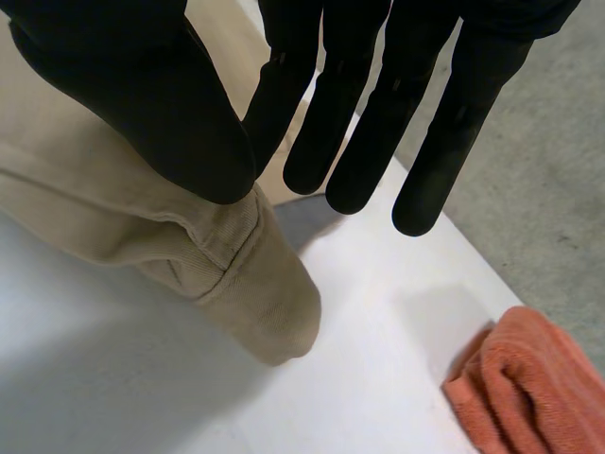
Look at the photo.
From the camera's point of view, which is nearer: pixel [235, 342] or pixel [66, 435]? Reply in plain English.
Answer: The nearer to the camera, of pixel [235, 342] and pixel [66, 435], is pixel [66, 435].
I want the one farther from the camera, pixel [110, 423] or pixel [327, 239]. Reply in plain English.
Answer: Of pixel [110, 423] and pixel [327, 239], the one farther from the camera is pixel [327, 239].
Is pixel [442, 77] nearer to the camera than pixel [364, 422], or the other way round? Reply in plain English.
Answer: Of pixel [364, 422] and pixel [442, 77], the shallower in depth is pixel [364, 422].
Any idea how far pixel [66, 435] is from pixel [494, 381] (cm)? A rough figure will do. Reply in plain English.
Answer: Pixel [66, 435] and pixel [494, 381] sit about 26 centimeters from each other.
So how far away from us is pixel [494, 381] in this picture (cm)? A rough figure will do. Reply in plain English.
Answer: Seen from the camera, pixel [494, 381] lies at a depth of 26 centimeters.
